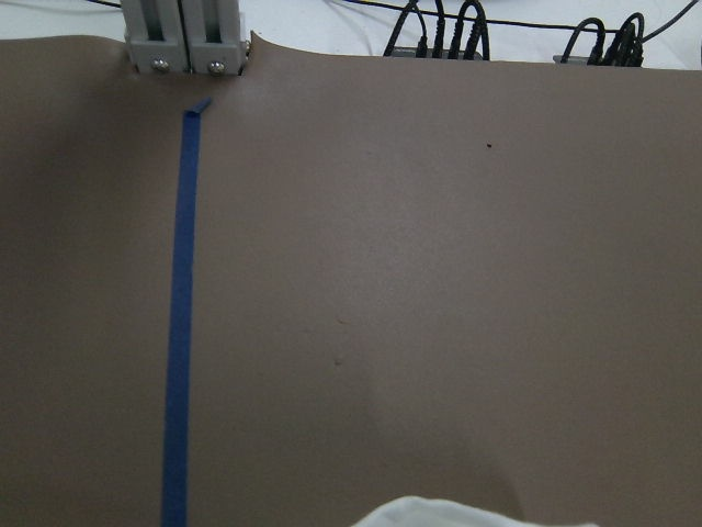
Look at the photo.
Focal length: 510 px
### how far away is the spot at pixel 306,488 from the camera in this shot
218 mm

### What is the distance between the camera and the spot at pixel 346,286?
268 mm

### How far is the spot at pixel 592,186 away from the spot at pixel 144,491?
305 mm

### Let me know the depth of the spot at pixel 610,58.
490 mm

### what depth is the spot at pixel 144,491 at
209 mm

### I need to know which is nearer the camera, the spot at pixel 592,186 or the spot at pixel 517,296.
the spot at pixel 517,296

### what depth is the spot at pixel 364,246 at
282 mm

